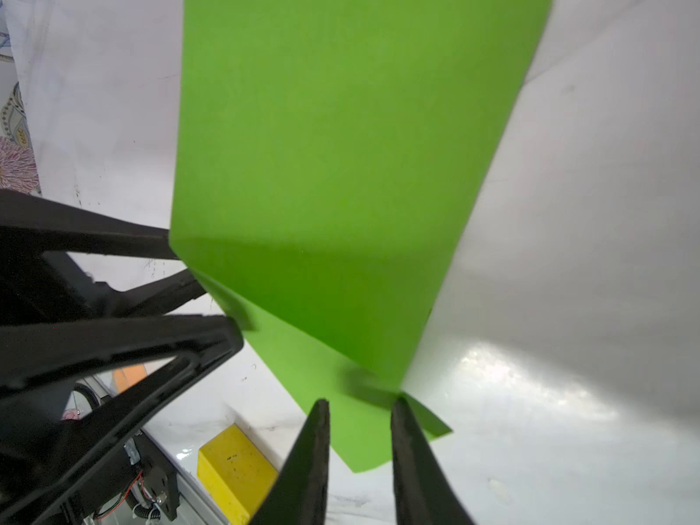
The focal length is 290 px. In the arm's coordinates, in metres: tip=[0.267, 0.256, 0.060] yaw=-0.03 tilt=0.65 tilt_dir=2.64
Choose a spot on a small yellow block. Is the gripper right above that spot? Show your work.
Small yellow block: at (235, 473)
Spot straight below the gripper: (412, 352)
Error right in the image: about -0.122 m
Error up in the image: about -0.116 m
Image right, in the arm's axes = (cos(yaw), sin(yaw)) = (cos(-0.03), sin(-0.03)) = (1.000, -0.030)
Image up, in the arm's axes = (-sin(yaw), cos(yaw)) = (0.030, 1.000)
Move = error right * image right + error up * image up = -0.122 * (1.000, -0.030) + (-0.116) * (0.030, 1.000) = (-0.125, -0.112) m
New position = tip + move = (0.267, 0.256) + (-0.125, -0.112) = (0.142, 0.144) m
Length of the move = sqrt((-0.125)^2 + (-0.112)^2) = 0.168 m
Lined up (within 0.02 m)? 0.168 >= 0.02, so no
